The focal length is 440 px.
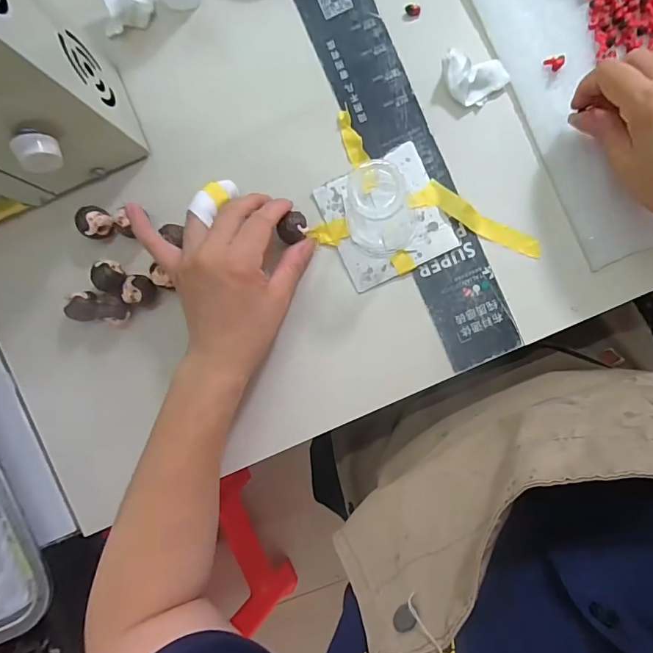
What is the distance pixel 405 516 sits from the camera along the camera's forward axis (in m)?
0.253

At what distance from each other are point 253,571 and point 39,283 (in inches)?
33.43

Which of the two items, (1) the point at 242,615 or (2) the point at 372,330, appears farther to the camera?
(1) the point at 242,615

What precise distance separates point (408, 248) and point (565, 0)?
22.6 centimetres

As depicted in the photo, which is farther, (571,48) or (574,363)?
(574,363)

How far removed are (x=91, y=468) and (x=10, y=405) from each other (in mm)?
84

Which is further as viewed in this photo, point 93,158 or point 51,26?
point 93,158

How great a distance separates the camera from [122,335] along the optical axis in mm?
404

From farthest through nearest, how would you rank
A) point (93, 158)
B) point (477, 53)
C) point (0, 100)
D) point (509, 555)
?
point (93, 158)
point (477, 53)
point (0, 100)
point (509, 555)

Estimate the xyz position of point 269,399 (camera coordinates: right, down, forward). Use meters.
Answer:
(-0.042, 0.060, 0.368)

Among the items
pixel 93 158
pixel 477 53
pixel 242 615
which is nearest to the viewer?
pixel 477 53

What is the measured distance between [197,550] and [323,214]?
272 millimetres

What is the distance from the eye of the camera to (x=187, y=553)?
12.78 inches

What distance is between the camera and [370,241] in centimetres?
35.8

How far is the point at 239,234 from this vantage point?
32.3 centimetres

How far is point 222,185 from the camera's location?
0.363 meters

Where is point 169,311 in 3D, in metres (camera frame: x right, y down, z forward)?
(-0.124, -0.010, 0.391)

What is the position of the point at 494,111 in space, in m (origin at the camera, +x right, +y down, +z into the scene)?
(0.137, -0.171, 0.349)

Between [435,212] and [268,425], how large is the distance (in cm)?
21.8

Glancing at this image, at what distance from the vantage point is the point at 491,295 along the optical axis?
1.120 ft

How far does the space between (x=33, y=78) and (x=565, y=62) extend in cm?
35.9

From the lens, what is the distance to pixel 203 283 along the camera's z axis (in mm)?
314

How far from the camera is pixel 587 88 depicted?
29.2 centimetres
